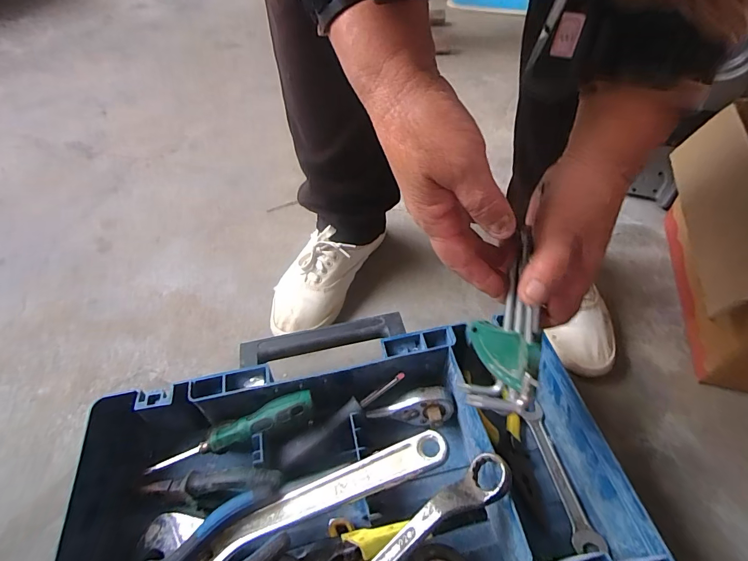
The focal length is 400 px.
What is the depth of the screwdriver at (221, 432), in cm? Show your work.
Edge pixels: (144, 470), (313, 406)
Actual span across the view ≈ 17.8 cm
Span in the image = √((313 - 144)² + (470 - 406)²) = 181 px
Depth = focal length · actual span / span in the image = 400 · 17.8 / 181 = 39.3 cm
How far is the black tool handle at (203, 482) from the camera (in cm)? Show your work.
Edge pixels: (140, 488), (282, 477)
Actual span across the view ≈ 12.9 cm
Span in the image = √((282 - 140)² + (488 - 477)²) = 142 px
Depth = focal length · actual span / span in the image = 400 · 12.9 / 142 = 36.3 cm
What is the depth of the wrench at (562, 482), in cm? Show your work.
Edge pixels: (532, 404), (606, 555)
Actual span across the view ≈ 16.9 cm
Span in the image = √((606 - 532)² + (555 - 404)²) = 168 px
Depth = focal length · actual span / span in the image = 400 · 16.9 / 168 = 40.2 cm
